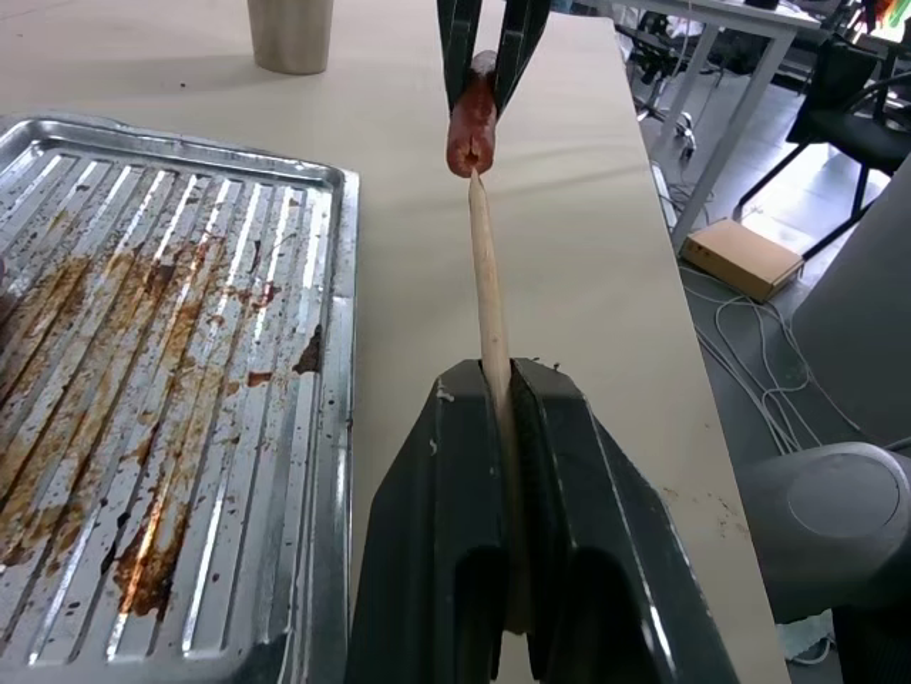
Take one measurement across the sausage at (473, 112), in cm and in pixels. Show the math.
True size: about 1.4 cm
Endpoints: (452, 111), (496, 115)
Size in pixels = sqrt((496 - 452)^2 + (115 - 111)^2) = 44 px
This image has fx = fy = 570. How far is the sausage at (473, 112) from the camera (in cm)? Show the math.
Distance = focal length * true size / size in pixels = 570 * 1.4 / 44 = 18.1 cm
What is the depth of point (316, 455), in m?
0.143
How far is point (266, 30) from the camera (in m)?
0.345
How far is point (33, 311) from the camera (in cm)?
17.1
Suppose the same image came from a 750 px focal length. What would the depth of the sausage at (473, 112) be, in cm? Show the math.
Distance = focal length * true size / size in pixels = 750 * 1.4 / 44 = 23.9 cm
